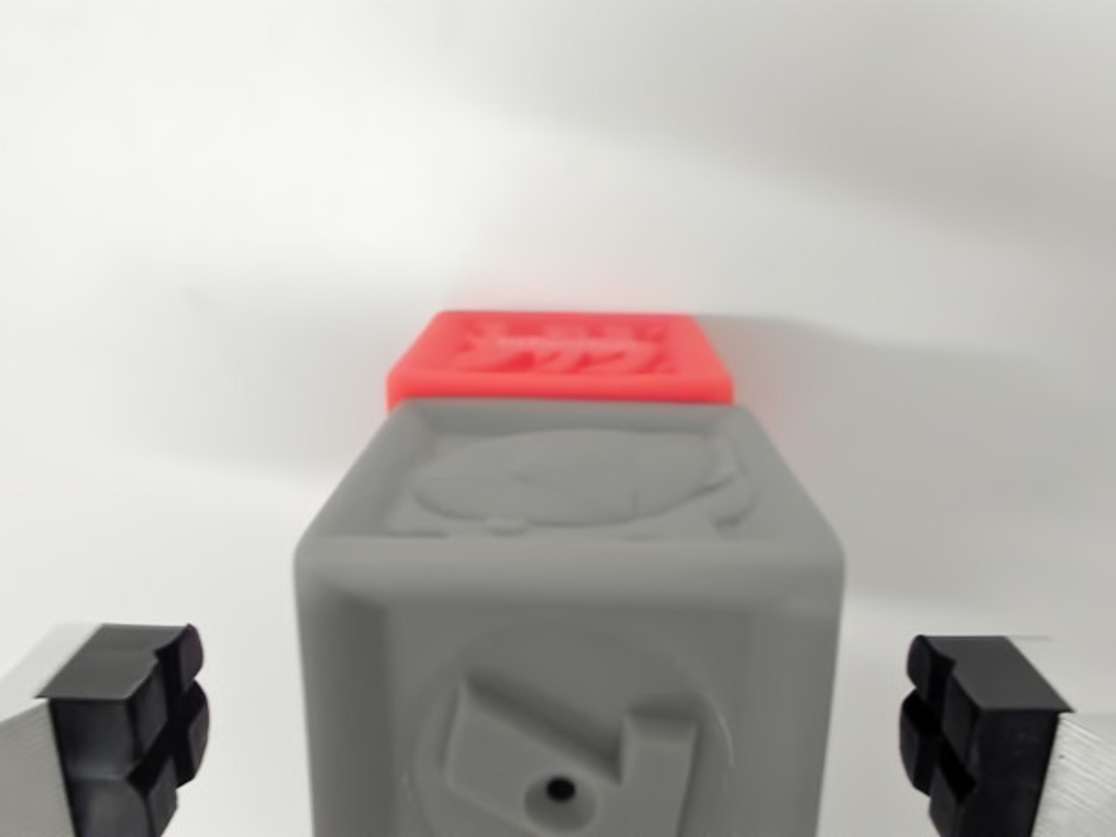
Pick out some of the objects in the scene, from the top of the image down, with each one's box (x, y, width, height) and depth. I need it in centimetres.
- red toy block: [387, 312, 347, 94]; 15.2 cm
- gray toy block: [296, 399, 546, 438]; 9.2 cm

